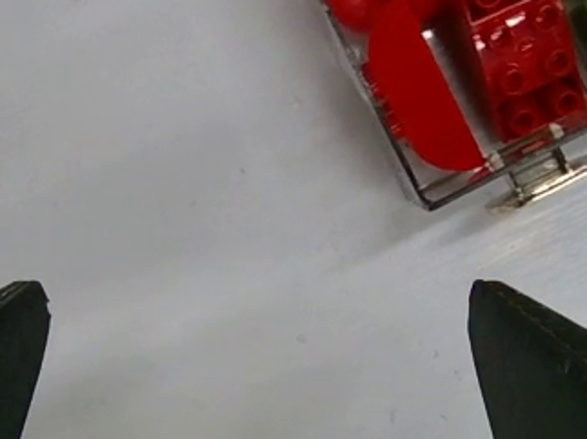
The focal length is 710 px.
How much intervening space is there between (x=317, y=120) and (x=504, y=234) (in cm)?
8.3

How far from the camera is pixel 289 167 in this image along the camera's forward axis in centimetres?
27.5

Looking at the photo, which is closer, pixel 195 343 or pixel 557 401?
pixel 557 401

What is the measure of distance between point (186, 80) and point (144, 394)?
12.6 centimetres

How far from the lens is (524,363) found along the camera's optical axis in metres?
0.118

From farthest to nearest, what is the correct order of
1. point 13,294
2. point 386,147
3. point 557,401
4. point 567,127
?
point 386,147
point 567,127
point 13,294
point 557,401

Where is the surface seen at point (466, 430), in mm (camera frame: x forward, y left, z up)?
(274, -66, -81)

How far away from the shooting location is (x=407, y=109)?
229mm

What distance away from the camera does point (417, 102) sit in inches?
9.01

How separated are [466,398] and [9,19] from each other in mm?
233

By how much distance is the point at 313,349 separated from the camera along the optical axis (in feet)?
0.911

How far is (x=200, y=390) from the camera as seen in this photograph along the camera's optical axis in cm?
28.2

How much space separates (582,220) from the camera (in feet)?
0.874

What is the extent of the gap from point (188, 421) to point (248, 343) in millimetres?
40

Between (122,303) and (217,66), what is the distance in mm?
101

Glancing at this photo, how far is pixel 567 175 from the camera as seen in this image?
223 mm

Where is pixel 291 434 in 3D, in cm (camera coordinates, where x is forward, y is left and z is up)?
(28.0, 0.1, -8.5)

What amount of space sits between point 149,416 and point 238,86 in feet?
0.447

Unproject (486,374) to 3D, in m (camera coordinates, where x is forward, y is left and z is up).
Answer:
(0.140, -0.038, -0.031)

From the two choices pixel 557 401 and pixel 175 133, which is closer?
pixel 557 401

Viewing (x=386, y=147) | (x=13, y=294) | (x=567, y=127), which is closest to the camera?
(x=13, y=294)

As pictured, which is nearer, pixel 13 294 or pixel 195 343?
pixel 13 294

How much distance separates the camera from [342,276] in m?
0.275
